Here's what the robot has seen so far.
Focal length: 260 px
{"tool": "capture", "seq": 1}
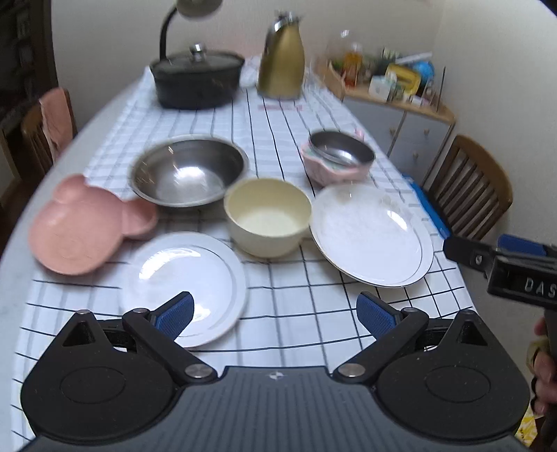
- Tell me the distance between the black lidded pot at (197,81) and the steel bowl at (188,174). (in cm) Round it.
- 29 cm.
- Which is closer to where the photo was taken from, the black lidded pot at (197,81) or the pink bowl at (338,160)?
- The pink bowl.
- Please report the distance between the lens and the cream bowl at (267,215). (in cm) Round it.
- 39 cm.
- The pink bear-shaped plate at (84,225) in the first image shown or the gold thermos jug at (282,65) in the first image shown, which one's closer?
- The pink bear-shaped plate.
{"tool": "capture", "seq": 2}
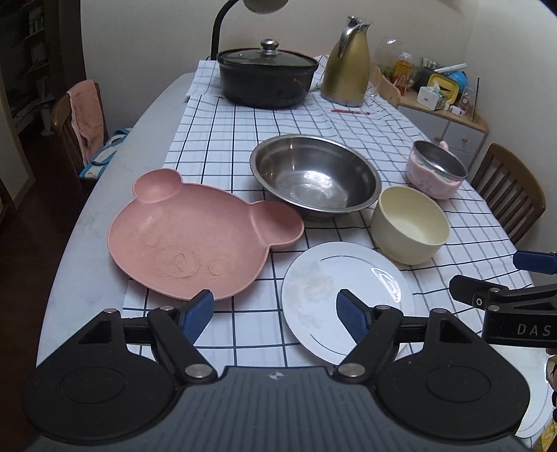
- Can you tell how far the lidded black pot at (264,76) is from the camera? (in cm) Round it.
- 52 cm.
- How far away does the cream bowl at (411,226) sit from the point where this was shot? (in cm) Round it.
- 36 cm.
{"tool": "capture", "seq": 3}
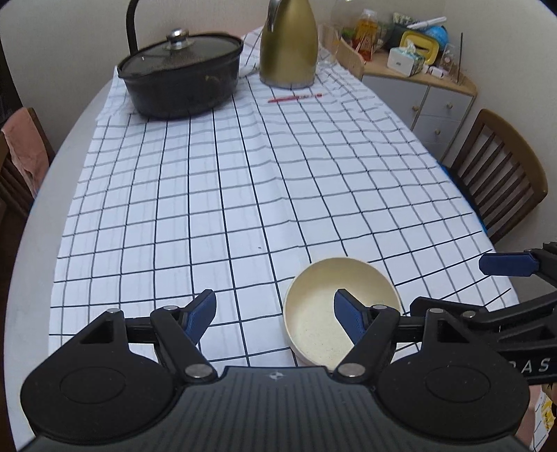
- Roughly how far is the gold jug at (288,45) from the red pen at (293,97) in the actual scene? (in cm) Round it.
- 13 cm.
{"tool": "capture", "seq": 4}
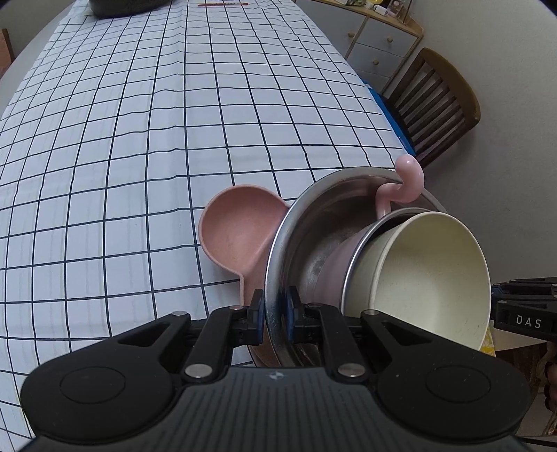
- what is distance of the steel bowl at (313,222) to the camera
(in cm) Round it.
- 16 cm.
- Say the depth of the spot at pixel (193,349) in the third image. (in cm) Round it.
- 7 cm.
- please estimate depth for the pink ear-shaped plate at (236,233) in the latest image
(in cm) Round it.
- 21 cm.
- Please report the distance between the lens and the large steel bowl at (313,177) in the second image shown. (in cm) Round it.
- 42 cm.
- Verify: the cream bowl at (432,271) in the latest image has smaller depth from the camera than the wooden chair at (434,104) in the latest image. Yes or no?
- Yes.
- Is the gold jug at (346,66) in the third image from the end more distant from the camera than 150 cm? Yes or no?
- No.
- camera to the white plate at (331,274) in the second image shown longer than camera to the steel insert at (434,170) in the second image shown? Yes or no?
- No.
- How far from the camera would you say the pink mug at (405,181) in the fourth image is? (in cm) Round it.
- 15 cm.
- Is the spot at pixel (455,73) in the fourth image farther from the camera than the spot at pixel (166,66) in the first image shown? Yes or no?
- Yes.
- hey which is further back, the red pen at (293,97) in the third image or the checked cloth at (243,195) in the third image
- The red pen.
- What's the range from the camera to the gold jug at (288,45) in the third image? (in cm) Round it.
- 47 cm.
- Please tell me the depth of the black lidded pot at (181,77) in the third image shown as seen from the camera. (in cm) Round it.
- 37 cm.
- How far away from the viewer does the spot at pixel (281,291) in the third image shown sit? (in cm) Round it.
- 28 cm.
